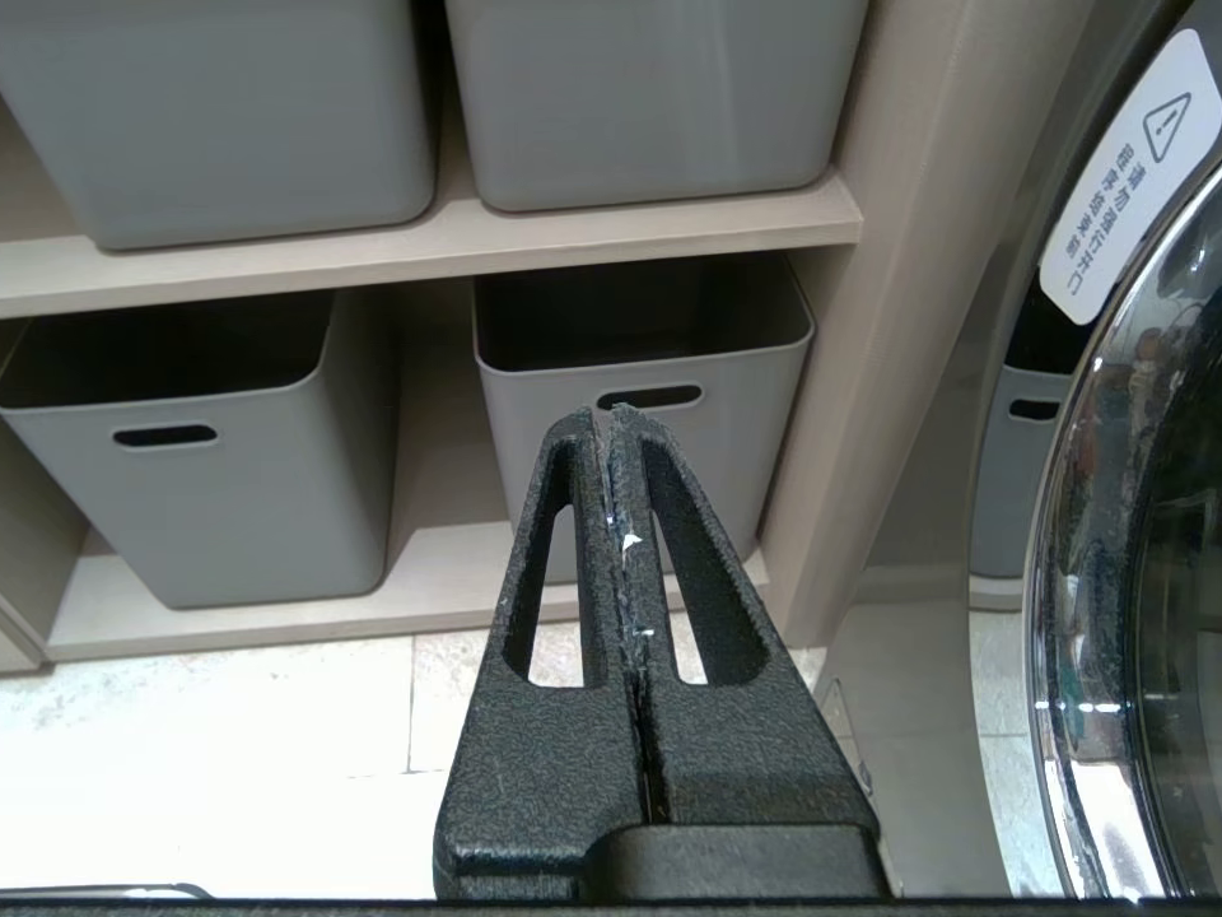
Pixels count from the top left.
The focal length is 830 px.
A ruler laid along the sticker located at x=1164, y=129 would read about 95 mm.
